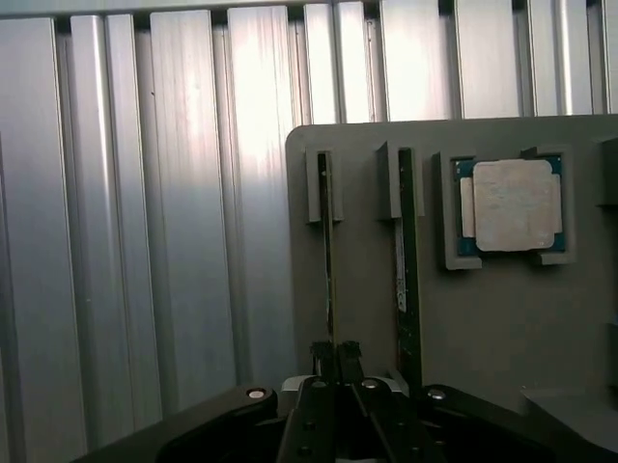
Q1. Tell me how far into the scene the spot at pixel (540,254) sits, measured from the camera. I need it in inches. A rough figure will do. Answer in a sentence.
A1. The distance between the lens and the spot at pixel (540,254) is 7 inches.

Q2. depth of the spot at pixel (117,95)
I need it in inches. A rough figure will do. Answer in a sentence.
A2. Measured from the camera, the spot at pixel (117,95) is 8 inches away.

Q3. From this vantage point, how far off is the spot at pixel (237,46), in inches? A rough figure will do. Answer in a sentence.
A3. The spot at pixel (237,46) lies at roughly 8 inches from the camera.

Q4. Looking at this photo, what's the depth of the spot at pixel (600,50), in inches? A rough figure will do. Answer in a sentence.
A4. The camera's distance to the spot at pixel (600,50) comes out to 8 inches.

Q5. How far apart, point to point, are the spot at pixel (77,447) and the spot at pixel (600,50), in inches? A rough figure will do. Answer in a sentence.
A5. The vector from the spot at pixel (77,447) to the spot at pixel (600,50) has a length of 14 inches.

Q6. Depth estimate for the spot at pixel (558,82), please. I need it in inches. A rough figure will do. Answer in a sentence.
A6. The spot at pixel (558,82) has a depth from the camera of 8 inches.

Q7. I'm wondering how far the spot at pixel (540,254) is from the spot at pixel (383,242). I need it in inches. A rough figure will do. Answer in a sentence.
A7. The actual distance between the spot at pixel (383,242) and the spot at pixel (540,254) is close to 3 inches.

